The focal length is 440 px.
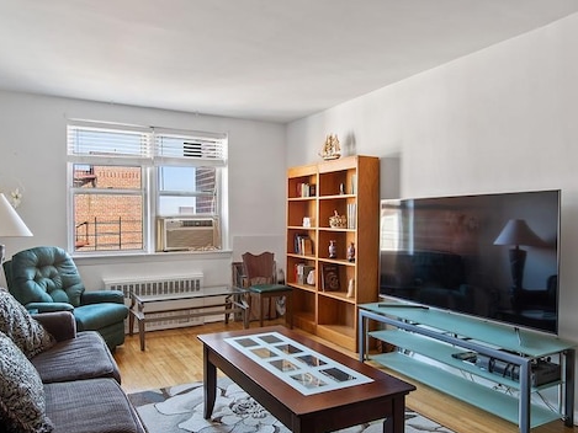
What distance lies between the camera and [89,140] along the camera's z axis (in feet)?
15.2

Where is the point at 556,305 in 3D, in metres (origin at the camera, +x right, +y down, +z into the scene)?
(1.48, 0.50, 2.55)

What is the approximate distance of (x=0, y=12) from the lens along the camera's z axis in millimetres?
2527

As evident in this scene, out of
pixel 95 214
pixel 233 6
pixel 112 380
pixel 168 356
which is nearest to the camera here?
pixel 112 380

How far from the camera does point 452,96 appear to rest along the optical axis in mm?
3524

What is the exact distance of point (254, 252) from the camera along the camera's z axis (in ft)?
18.2

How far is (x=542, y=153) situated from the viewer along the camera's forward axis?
294 centimetres

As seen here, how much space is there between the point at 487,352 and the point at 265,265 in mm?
2987

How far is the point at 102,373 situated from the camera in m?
2.22

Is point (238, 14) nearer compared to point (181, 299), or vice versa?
point (238, 14)

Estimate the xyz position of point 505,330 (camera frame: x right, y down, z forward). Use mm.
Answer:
(1420, 749, 2999)

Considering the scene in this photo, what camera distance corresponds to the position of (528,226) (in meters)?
2.73

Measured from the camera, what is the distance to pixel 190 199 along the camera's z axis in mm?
5256

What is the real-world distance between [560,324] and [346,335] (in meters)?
1.92

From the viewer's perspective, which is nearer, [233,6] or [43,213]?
[233,6]

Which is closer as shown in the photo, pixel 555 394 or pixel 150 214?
pixel 555 394

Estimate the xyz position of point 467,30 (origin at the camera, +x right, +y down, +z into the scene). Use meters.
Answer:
(1.15, -1.21, 2.93)

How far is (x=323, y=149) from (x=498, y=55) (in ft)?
6.47

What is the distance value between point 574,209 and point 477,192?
68 centimetres

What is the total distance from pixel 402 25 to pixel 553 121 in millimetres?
1129

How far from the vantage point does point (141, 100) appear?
14.8ft

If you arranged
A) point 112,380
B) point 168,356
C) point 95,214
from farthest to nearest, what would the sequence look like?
point 95,214
point 168,356
point 112,380

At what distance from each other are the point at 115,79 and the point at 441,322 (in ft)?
10.9
